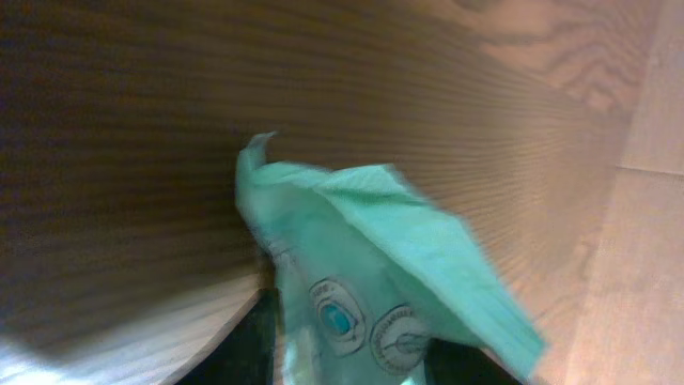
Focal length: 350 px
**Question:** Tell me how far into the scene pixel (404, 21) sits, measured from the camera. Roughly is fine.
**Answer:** approximately 0.13 m

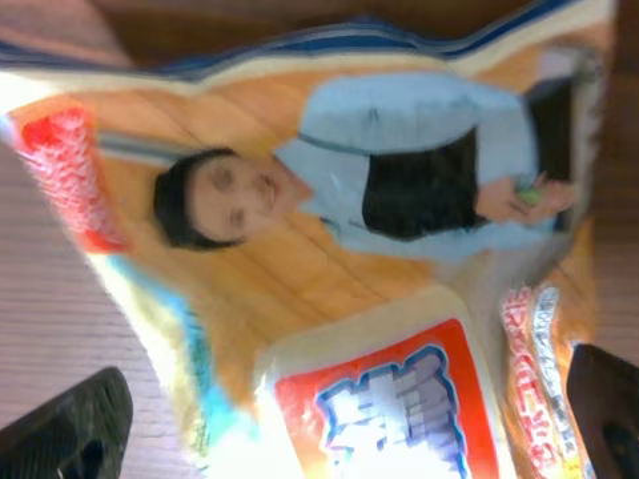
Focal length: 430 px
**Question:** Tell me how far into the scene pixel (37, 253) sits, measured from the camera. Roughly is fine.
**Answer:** approximately 0.13 m

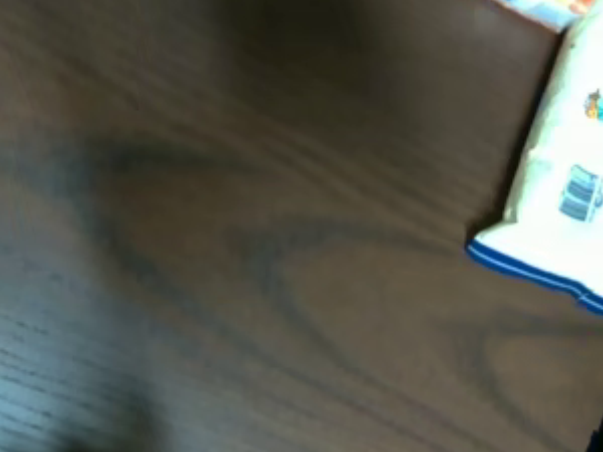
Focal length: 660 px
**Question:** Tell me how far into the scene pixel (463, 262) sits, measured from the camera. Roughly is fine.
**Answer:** approximately 0.32 m

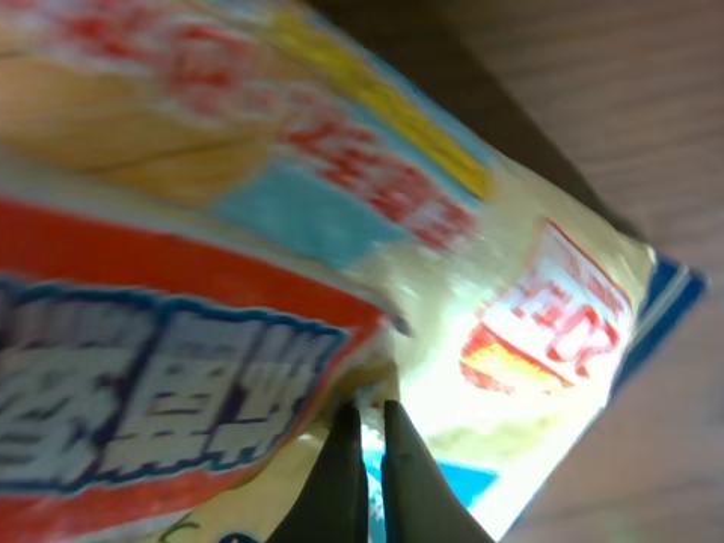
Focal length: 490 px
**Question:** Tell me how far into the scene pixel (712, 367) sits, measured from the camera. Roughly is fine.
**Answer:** approximately 0.15 m

